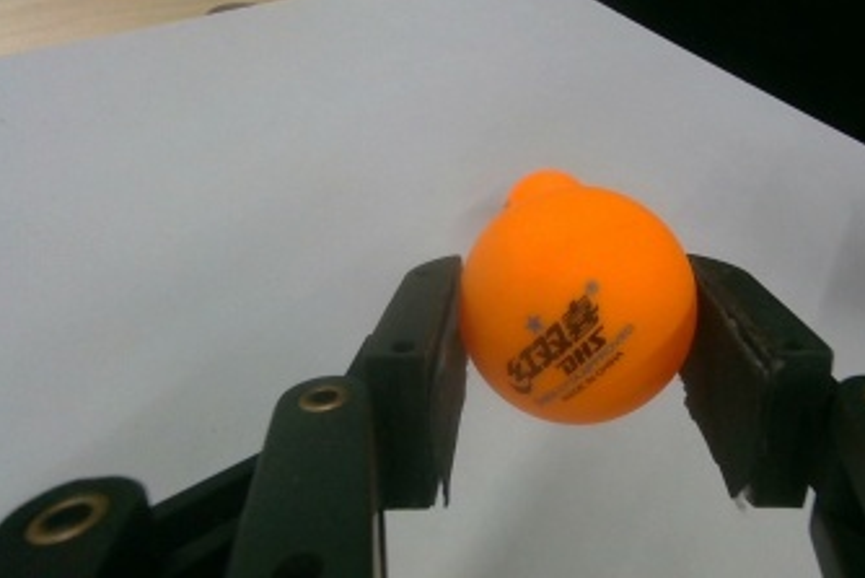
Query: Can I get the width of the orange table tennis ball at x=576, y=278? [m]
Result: 0.032 m
